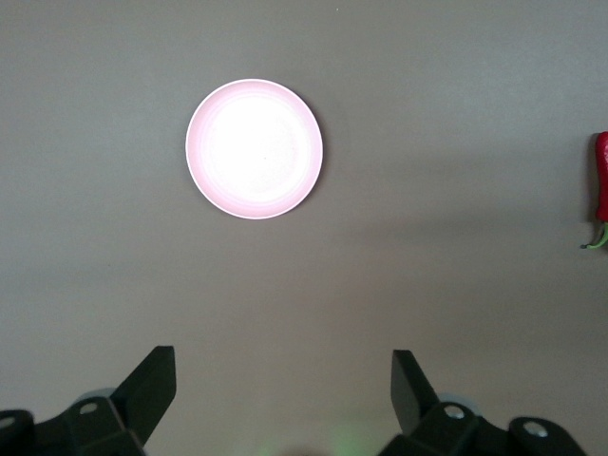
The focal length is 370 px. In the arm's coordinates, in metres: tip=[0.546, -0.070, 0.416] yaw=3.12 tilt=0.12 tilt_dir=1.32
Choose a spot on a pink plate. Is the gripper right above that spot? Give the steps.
Pink plate: pixel (254, 144)
Where the gripper would land: (307, 218)
Error right in the image ≈ -0.077 m
Error up in the image ≈ 0.112 m
Image right, in the arm's axes = (cos(yaw), sin(yaw)) = (cos(3.12), sin(3.12)) = (-1.000, 0.022)
Image up, in the arm's axes = (-sin(yaw), cos(yaw)) = (-0.022, -1.000)
Move = error right × image right + error up × image up = -0.077 × (-1.000, 0.022) + 0.112 × (-0.022, -1.000) = (0.075, -0.114) m
Target = tip + move = (0.546, -0.070) + (0.075, -0.114) = (0.621, -0.184) m
Distance to move = √(0.075² + (-0.114)²) = 0.136 m
Lined up (within 0.02 m)? 0.136 ≥ 0.02, so no
